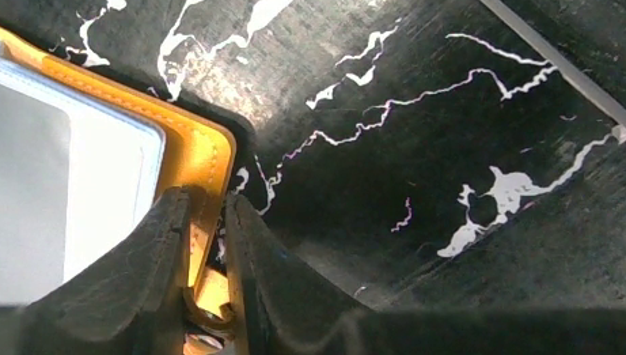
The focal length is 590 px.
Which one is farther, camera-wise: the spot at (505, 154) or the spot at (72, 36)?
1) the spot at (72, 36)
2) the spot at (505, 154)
1)
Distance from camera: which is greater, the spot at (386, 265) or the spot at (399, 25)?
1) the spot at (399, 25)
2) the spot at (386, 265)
2)
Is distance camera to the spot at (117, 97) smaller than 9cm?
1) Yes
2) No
2)
